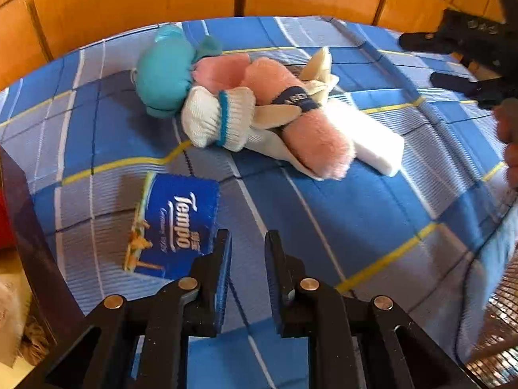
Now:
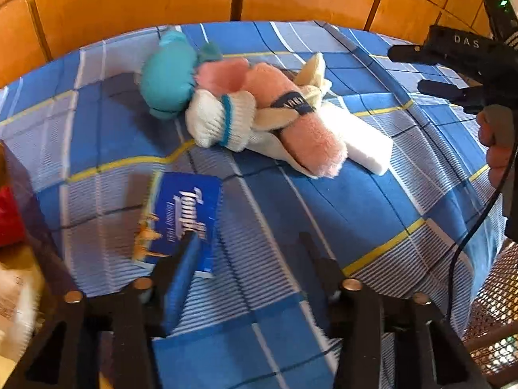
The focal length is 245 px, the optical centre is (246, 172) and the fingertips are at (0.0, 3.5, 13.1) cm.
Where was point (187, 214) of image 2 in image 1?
[181, 221]
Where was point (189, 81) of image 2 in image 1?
[187, 78]
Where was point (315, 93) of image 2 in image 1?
[320, 89]
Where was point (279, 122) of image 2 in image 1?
[280, 120]
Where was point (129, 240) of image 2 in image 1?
[121, 246]
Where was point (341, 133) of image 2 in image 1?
[348, 131]
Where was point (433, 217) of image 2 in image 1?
[445, 221]
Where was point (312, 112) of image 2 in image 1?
[317, 109]
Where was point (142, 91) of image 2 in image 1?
[138, 89]
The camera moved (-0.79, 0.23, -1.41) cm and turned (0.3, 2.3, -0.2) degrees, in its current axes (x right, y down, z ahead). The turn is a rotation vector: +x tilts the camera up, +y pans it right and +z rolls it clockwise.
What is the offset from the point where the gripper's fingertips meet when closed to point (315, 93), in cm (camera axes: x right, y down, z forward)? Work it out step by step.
In image 1: (320, 89)
Lens distortion: small
Corrected for the turn = (320, 89) rotated by (-0.3, -2.3, 0.2) degrees = (310, 92)
Shift in x = 310 - 315 = -5 px, too small to triangulate
Depth ≈ 24.7 cm
Right of the camera ≈ 7.4 cm
Down from the camera ≈ -8.5 cm
Offset = (right, down, depth) - fingertips = (7.4, -8.5, 24.7) - (0.0, 3.5, 13.1) = (7.4, -12.0, 11.6) cm
Between the fingers? no
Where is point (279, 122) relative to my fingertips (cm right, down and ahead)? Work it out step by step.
In image 1: (280, 120)
Lens distortion: small
Corrected for the turn = (280, 120) rotated by (-0.3, -2.3, 0.2) degrees = (270, 122)
Shift in x = 270 - 279 = -9 px, too small to triangulate
Depth ≈ 19.2 cm
Right of the camera = (x - centre x) * depth / focal length = (279 - 246) * 19.2 / 245 = 2.6 cm
Down from the camera = (y - centre y) * depth / focal length = (122 - 172) * 19.2 / 245 = -3.9 cm
Offset = (right, down, depth) - fingertips = (2.6, -3.9, 19.2) - (0.0, 3.5, 13.1) = (2.6, -7.4, 6.1) cm
Between the fingers? no
